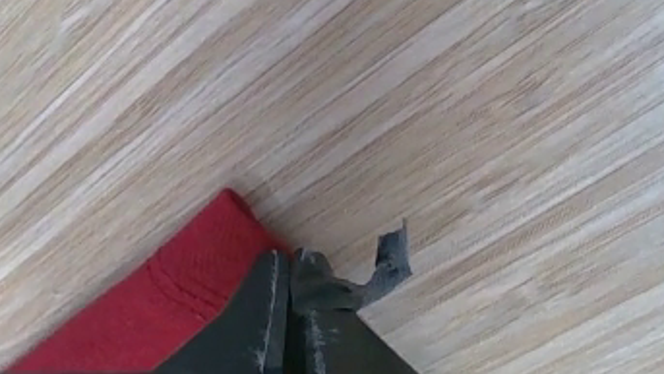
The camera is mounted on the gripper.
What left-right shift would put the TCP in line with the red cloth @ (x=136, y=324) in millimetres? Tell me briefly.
Just about 34 millimetres to the left.

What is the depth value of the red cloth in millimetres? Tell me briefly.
Around 166 millimetres.

